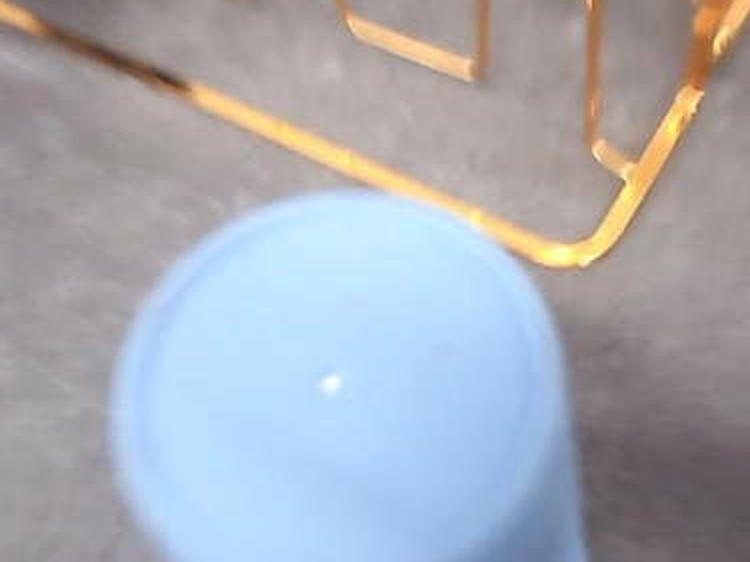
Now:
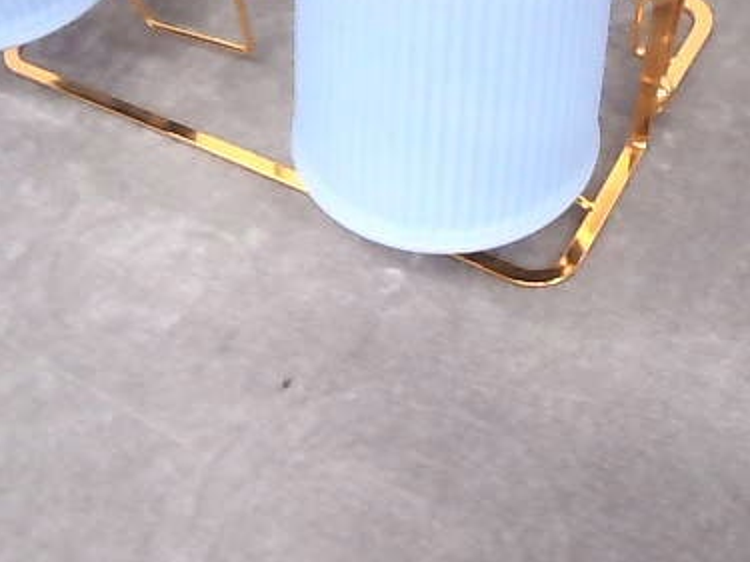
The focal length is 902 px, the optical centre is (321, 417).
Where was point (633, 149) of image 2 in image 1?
[683, 104]
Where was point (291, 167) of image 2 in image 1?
[290, 122]
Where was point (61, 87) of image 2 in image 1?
[34, 26]
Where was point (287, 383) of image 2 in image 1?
hidden
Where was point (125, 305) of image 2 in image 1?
[95, 281]
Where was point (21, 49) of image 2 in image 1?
out of view
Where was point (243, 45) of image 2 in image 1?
out of view
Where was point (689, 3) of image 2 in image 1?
out of view
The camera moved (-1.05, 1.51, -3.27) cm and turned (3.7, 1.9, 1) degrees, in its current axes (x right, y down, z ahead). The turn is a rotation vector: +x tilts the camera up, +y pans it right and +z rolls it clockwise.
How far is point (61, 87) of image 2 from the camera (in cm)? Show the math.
In image 1: (34, 26)
Lens distortion: small
Without the rotation = (34, 26) rotated by (-3.7, -1.9, -1) degrees = (2, 95)
Parallax in x = 2 - 61 = -59 px
Pixels from centre = 2 - 321 = -319 px
Depth = (focal length × move right - pixels from centre × move ahead) / parallax = (902 × (-1.05) - (-319) × (-3.27)) / (-59) = (-947.1 - 1043.13) / (-59) = -1990.23 / (-59) = 33.7 cm
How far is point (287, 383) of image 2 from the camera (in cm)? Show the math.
In image 1: hidden, so can't triangulate
Estimated depth ≈ 26.8 cm
